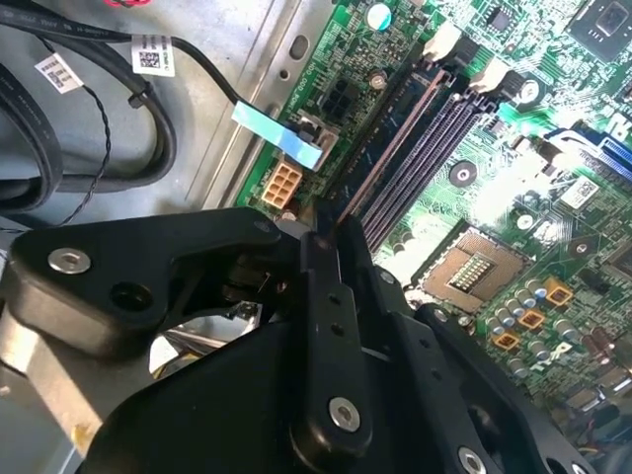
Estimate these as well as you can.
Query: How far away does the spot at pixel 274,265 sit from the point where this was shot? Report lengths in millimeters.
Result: Roughly 112 millimeters.
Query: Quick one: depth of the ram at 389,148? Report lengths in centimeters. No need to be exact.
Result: Close to 14 centimeters.
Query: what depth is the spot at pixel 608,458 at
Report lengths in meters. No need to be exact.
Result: It's about 0.19 meters away.
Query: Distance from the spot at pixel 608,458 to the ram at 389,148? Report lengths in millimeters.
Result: approx 189 millimeters
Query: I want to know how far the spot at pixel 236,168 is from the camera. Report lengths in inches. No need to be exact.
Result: Around 7 inches.
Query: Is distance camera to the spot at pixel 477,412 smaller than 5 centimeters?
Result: No.
